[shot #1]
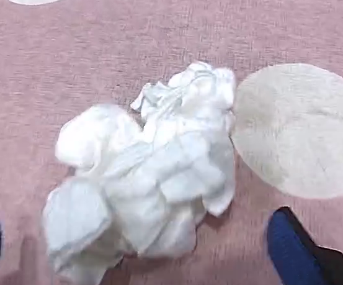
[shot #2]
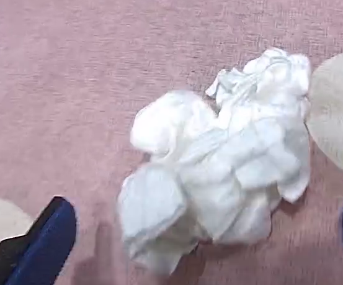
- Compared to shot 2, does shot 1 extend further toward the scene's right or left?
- Right.
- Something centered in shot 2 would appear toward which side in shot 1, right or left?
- Left.
